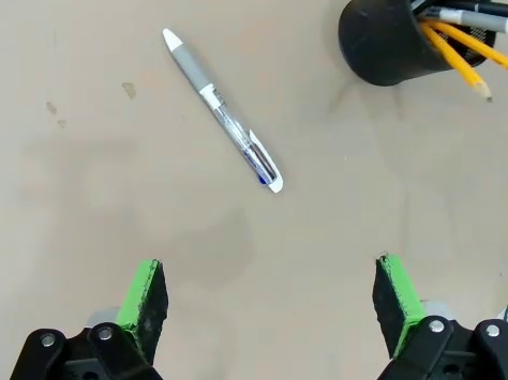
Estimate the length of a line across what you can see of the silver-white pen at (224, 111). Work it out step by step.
Real size ≈ 14.4 cm
Edges: (166, 29), (280, 190)
Size in the image = sqrt((280 - 166)^2 + (190 - 29)^2) = 197 px
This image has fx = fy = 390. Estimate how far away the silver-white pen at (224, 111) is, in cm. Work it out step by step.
Depth = focal length * real size / size in the image = 390 * 14.4 / 197 = 28.5 cm
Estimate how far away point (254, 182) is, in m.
0.289
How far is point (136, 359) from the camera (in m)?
0.082
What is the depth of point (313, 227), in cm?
30.2
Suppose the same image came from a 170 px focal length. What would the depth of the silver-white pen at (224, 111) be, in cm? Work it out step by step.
Depth = focal length * real size / size in the image = 170 * 14.4 / 197 = 12.4 cm
